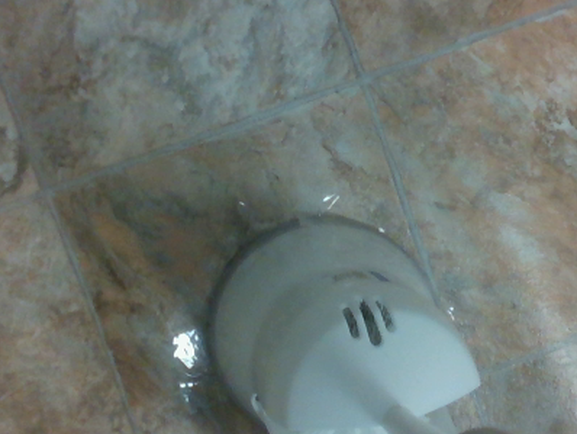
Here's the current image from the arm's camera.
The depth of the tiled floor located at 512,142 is 54 centimeters.
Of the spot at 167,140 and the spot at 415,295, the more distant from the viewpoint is the spot at 167,140.
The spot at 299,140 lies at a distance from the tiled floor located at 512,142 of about 13 centimeters.
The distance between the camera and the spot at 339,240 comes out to 51 centimeters.
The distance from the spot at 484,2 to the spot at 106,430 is 35 centimeters.
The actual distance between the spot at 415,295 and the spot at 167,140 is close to 19 centimeters.
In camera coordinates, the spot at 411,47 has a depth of 53 centimeters.
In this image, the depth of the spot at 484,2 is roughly 54 centimeters.
